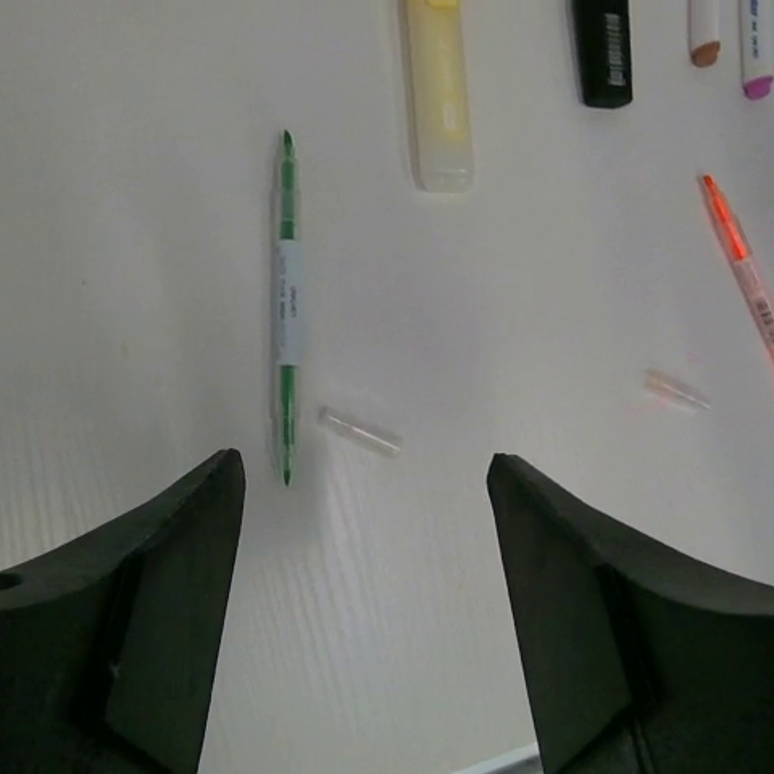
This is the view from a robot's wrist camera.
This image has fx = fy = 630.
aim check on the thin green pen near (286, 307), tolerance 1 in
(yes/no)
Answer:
no
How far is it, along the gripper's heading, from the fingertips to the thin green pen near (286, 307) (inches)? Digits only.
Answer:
3.9
